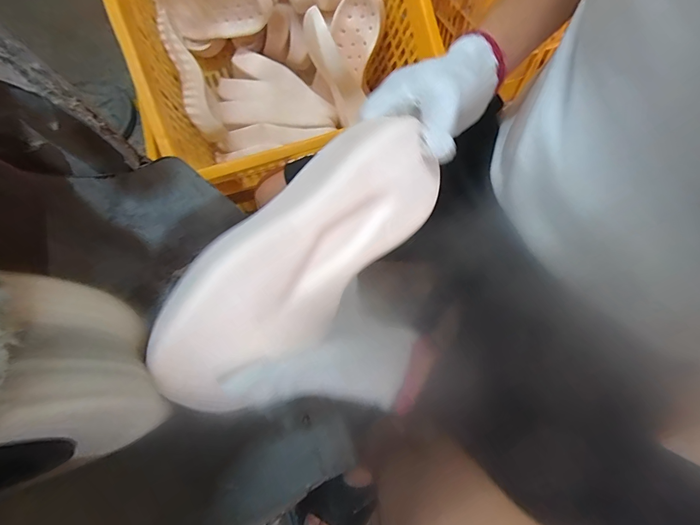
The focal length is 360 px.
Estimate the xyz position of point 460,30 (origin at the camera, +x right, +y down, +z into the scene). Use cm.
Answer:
(23.1, -48.7, 75.3)

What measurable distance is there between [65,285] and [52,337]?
0.107 feet

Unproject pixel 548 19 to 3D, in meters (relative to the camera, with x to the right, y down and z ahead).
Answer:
(0.187, -0.229, 0.338)

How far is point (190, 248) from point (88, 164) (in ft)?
0.717

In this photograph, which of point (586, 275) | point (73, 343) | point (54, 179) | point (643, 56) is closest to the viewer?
point (73, 343)

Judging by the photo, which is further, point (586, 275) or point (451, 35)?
point (451, 35)

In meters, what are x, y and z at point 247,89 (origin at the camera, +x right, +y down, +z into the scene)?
(-0.231, -0.389, 0.806)

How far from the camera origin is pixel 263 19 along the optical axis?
0.728 metres

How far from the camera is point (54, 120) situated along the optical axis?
0.352 m

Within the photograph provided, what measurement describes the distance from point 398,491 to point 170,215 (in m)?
0.465

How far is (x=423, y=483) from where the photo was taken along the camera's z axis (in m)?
0.363

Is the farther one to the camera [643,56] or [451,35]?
[451,35]

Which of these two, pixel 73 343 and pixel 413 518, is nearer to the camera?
pixel 73 343

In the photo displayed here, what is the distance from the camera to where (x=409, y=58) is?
2.197 ft

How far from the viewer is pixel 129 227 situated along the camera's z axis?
1.697 feet

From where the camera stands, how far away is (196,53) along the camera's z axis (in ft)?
2.863

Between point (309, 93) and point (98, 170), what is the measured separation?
50.9 cm

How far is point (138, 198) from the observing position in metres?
0.469

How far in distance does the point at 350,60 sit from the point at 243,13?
23.1cm

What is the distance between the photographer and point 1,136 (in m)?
0.354

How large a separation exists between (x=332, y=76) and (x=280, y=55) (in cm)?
19.4

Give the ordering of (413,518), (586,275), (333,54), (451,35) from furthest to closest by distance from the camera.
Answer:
(451,35) → (333,54) → (413,518) → (586,275)

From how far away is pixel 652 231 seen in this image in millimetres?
236
